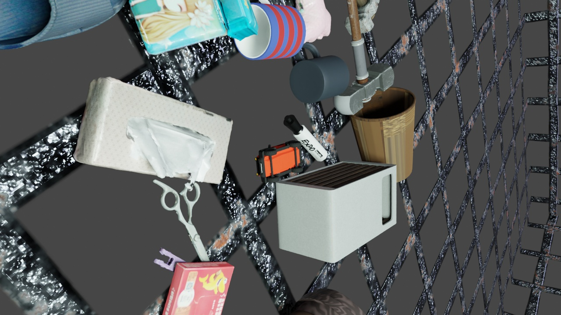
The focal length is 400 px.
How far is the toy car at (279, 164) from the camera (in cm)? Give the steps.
Edge pixels: (256, 167), (301, 157)
True size across the line of sight ≈ 7.2 cm
Size in the image = √((301 − 256)² + (167 − 157)²) = 46 px
Depth = focal length × true size / size in the image = 400 × 7.2 / 46 = 62.6 cm
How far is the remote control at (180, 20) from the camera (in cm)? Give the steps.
Edge pixels: (140, 31), (215, 14)
True size across the line of sight ≈ 9.2 cm
Size in the image = √((215 − 140)² + (31 − 14)²) = 77 px
Depth = focal length × true size / size in the image = 400 × 9.2 / 77 = 47.8 cm
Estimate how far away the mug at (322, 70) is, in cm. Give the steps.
Edge pixels: (293, 66), (344, 91)
True size across the line of sight ≈ 9.6 cm
Size in the image = √((344 − 293)² + (91 − 66)²) = 57 px
Depth = focal length × true size / size in the image = 400 × 9.6 / 57 = 67.4 cm
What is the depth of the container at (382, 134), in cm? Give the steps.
Edge pixels: (397, 87), (397, 182)
True size across the line of sight ≈ 19.7 cm
Size in the image = 182 − 87 = 95 px
Depth = focal length × true size / size in the image = 400 × 19.7 / 95 = 82.9 cm
